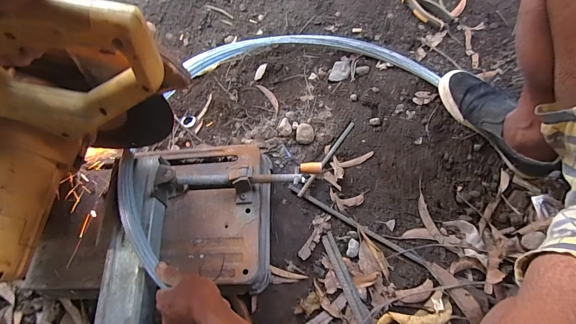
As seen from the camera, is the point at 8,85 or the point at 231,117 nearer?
the point at 8,85

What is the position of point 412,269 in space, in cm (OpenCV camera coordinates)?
(22.9, 19.8, 57.7)

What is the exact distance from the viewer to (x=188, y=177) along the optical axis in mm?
577

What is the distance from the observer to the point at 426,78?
2.319 ft

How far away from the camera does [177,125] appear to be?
757 millimetres

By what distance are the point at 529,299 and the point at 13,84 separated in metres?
0.552

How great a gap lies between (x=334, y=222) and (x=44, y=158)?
0.480m

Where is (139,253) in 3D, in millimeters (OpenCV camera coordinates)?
(-237, 146, 500)

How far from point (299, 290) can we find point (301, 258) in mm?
58

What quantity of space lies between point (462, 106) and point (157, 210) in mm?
618

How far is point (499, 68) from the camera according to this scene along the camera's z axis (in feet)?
2.255

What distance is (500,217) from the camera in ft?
1.940

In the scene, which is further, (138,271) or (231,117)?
(231,117)

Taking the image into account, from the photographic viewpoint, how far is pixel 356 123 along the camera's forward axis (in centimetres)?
70.4

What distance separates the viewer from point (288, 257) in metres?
0.617

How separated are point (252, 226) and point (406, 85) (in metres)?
0.472

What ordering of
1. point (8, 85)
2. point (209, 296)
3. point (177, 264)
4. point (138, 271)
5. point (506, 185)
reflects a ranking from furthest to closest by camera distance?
point (506, 185)
point (177, 264)
point (138, 271)
point (209, 296)
point (8, 85)

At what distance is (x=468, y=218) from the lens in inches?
23.32

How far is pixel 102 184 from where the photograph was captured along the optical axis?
0.616 meters

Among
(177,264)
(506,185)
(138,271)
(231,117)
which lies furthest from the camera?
(231,117)

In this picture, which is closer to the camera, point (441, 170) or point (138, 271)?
point (138, 271)

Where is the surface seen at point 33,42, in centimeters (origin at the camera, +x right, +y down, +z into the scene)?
(-20.3, -9.5, 24.9)
